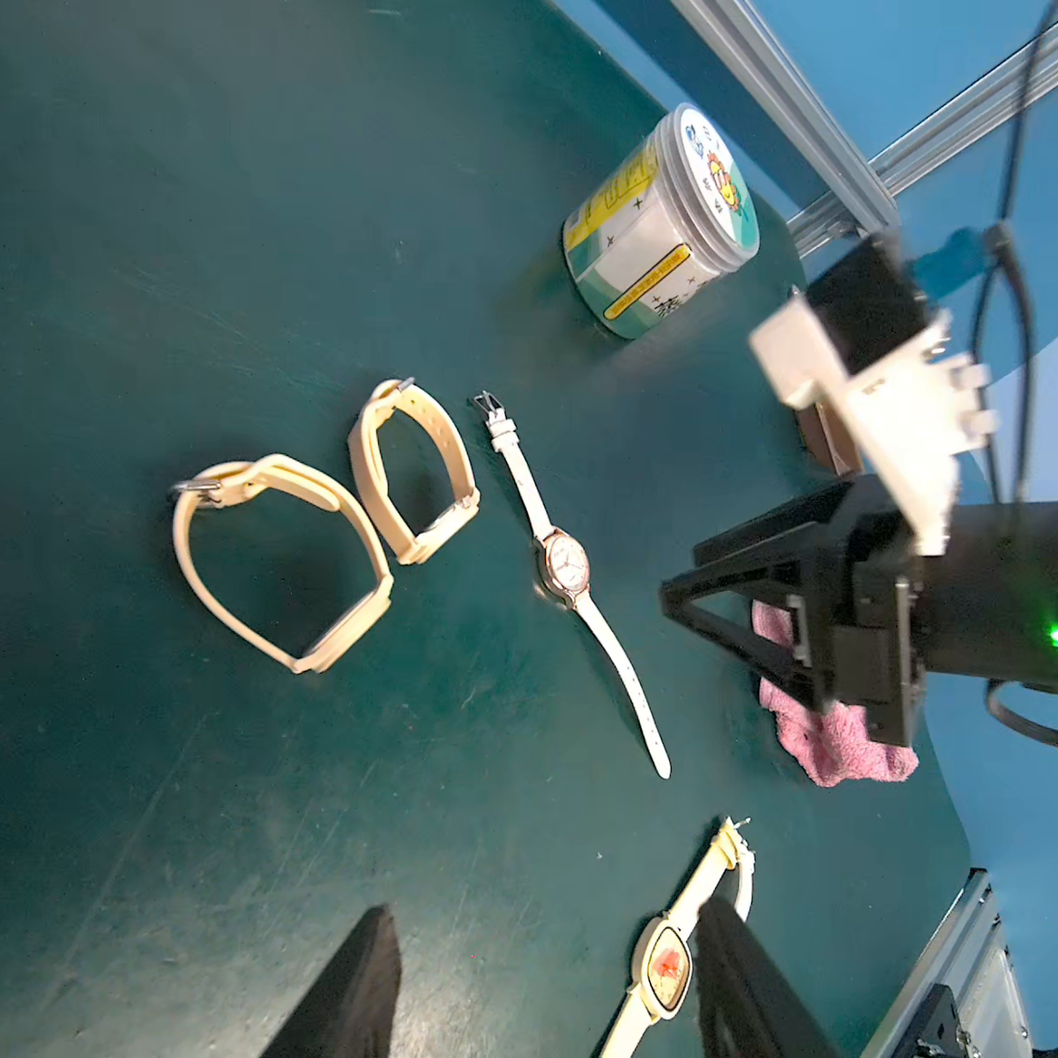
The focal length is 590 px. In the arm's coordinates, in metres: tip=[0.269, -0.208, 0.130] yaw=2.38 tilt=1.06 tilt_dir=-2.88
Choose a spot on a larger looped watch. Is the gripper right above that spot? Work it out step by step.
Larger looped watch: at (347, 627)
Going straight down, the gripper lands at: (278, 871)
Offset right in the picture ≈ -0.003 m
Offset up in the picture ≈ 0.062 m
Picture right, in the arm's axes = (cos(yaw), sin(yaw)) = (cos(2.38), sin(2.38)) = (-0.724, 0.690)
Picture up, in the arm's axes = (-sin(yaw), cos(yaw)) = (-0.690, -0.724)
Move = offset right * picture right + offset up * picture up = -0.003 * (-0.724, 0.690) + 0.062 * (-0.690, -0.724) = (-0.041, -0.047) m
Target = tip + move = (0.269, -0.208) + (-0.041, -0.047) = (0.228, -0.255) m
Distance to move = sqrt((-0.041)^2 + (-0.047)^2) = 0.062 m
Lined up (within 0.02 m)? 0.062 >= 0.02, so no
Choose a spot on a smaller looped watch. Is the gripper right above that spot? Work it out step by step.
Smaller looped watch: at (442, 532)
Going straight down, the gripper lands at: (278, 871)
Offset right in the picture ≈ 0.030 m
Offset up in the picture ≈ 0.103 m
Picture right, in the arm's axes = (cos(yaw), sin(yaw)) = (cos(2.38), sin(2.38)) = (-0.724, 0.690)
Picture up, in the arm's axes = (-sin(yaw), cos(yaw)) = (-0.690, -0.724)
Move = offset right * picture right + offset up * picture up = 0.030 * (-0.724, 0.690) + 0.103 * (-0.690, -0.724) = (-0.093, -0.054) m
Target = tip + move = (0.269, -0.208) + (-0.093, -0.054) = (0.176, -0.262) m
Distance to move = sqrt((-0.093)^2 + (-0.054)^2) = 0.108 m
Lined up (within 0.02 m)? 0.108 >= 0.02, so no
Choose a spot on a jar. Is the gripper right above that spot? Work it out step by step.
Jar: at (663, 230)
Going straight down, the gripper lands at: (278, 871)
Offset right in the picture ≈ 0.128 m
Offset up in the picture ≈ 0.286 m
Picture right, in the arm's axes = (cos(yaw), sin(yaw)) = (cos(2.38), sin(2.38)) = (-0.724, 0.690)
Picture up, in the arm's axes = (-sin(yaw), cos(yaw)) = (-0.690, -0.724)
Move = offset right * picture right + offset up * picture up = 0.128 * (-0.724, 0.690) + 0.286 * (-0.690, -0.724) = (-0.290, -0.119) m
Target = tip + move = (0.269, -0.208) + (-0.290, -0.119) = (-0.021, -0.327) m
Distance to move = sqrt((-0.290)^2 + (-0.119)^2) = 0.313 m
Lined up (within 0.02 m)? 0.313 >= 0.02, so no
